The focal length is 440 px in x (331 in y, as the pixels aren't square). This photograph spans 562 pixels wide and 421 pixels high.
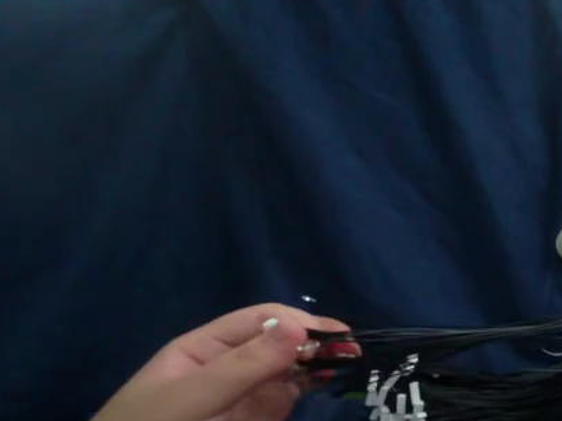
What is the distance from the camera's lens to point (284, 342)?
0.162 meters

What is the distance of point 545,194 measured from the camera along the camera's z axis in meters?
0.455

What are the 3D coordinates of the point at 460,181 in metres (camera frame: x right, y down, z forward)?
(0.190, -0.052, 0.489)

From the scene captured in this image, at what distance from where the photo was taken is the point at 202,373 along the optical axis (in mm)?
163

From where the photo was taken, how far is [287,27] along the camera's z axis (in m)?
0.540

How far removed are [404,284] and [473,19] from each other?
1.200 ft

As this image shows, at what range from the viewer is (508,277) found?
18.68 inches

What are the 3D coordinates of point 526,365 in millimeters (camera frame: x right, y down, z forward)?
(289, 247, 460)

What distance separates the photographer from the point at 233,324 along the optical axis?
19.7 cm

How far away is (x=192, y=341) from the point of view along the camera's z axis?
199 mm

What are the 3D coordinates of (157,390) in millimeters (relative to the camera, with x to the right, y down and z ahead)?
(-45, 84, 167)

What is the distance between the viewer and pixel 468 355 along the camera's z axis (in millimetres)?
514

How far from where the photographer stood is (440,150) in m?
0.495
